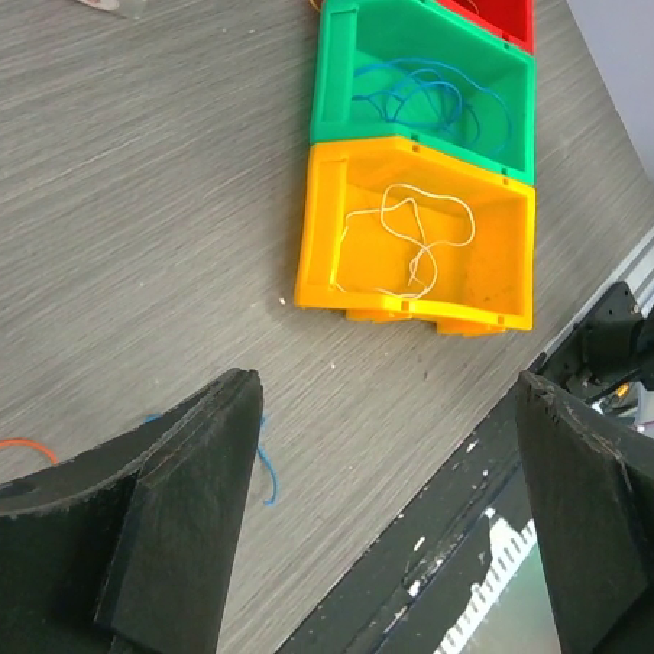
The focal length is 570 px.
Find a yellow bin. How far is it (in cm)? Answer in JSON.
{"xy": [418, 233], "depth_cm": 48.9}
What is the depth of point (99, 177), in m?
0.353
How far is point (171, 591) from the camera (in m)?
0.089
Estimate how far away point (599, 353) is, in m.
0.566
